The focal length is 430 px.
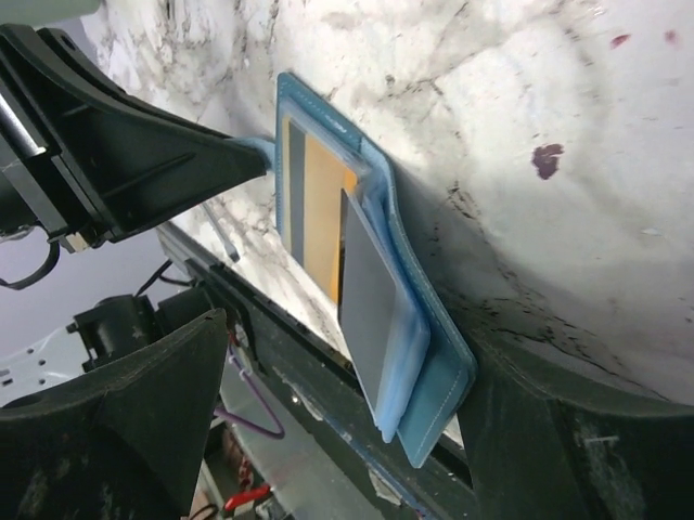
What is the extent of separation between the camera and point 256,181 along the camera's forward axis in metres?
0.28

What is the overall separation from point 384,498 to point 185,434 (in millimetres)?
235

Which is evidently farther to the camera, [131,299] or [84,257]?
[84,257]

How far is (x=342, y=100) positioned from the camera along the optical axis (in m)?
0.17

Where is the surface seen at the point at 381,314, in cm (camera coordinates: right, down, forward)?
(1.1, 1.8, 14.8)

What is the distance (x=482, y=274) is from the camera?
0.472ft

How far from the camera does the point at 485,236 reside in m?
0.14

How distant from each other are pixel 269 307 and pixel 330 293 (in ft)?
0.59

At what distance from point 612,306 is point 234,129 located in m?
0.23

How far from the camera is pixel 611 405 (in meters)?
0.07

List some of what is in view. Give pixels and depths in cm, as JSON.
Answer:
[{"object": "teal-blue card holder", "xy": [428, 359], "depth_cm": 13.3}]

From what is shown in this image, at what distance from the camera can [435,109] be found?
13.1 cm

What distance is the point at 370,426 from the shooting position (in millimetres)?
287

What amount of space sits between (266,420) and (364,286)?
497 mm

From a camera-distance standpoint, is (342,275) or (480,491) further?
(342,275)

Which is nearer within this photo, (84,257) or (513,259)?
(513,259)

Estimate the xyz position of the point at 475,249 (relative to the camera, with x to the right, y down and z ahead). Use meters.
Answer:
(0.042, -0.004, 0.142)

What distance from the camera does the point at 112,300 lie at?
17.75 inches
